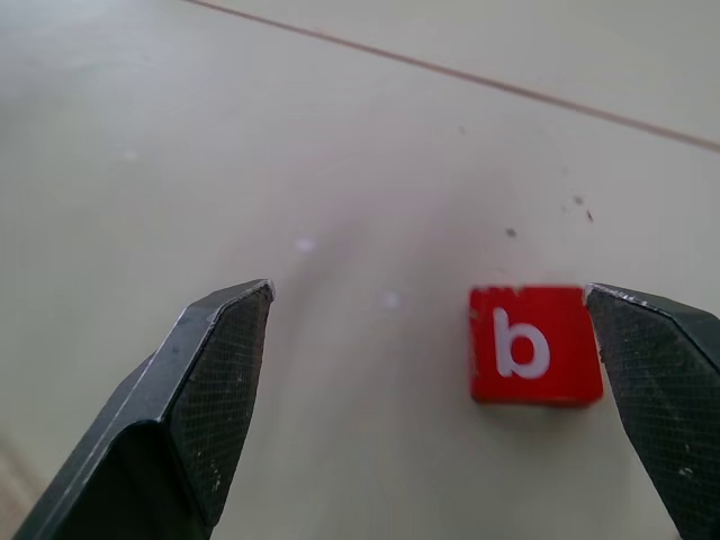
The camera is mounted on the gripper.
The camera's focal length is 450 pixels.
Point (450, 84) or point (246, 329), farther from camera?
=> point (450, 84)
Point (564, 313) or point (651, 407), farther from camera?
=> point (564, 313)
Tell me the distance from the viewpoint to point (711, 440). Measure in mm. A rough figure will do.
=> about 62 mm
